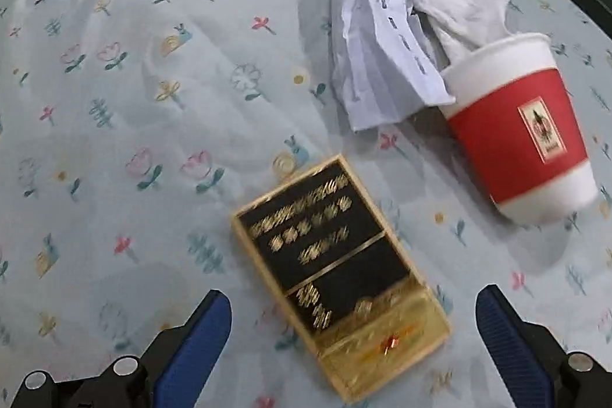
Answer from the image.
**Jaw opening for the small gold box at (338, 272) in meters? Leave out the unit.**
0.055

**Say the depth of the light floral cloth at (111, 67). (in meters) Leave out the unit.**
0.159

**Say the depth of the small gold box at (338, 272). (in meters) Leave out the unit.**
0.142

